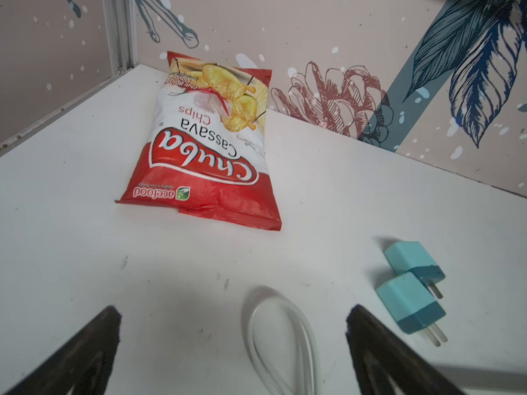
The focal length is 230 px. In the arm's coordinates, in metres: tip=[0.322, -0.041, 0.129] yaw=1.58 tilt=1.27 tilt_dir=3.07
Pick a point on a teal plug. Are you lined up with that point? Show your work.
Teal plug: pixel (408, 257)
Going straight down, the gripper lands at: (193, 373)
Gap right in the image ≈ 0.232 m
Gap up in the image ≈ 0.100 m
Image right, in the arm's axes = (cos(yaw), sin(yaw)) = (cos(1.58), sin(1.58)) = (-0.009, 1.000)
Image up, in the arm's axes = (-sin(yaw), cos(yaw)) = (-1.000, -0.009)
Move = gap right * image right + gap up * image up = 0.232 * (-0.009, 1.000) + 0.100 * (-1.000, -0.009) = (-0.102, 0.231) m
Target = tip + move = (0.322, -0.041) + (-0.102, 0.231) = (0.220, 0.190) m
Distance to move = sqrt((-0.102)^2 + 0.231^2) = 0.253 m
Lined up (within 0.02 m)? 0.253 >= 0.02, so no
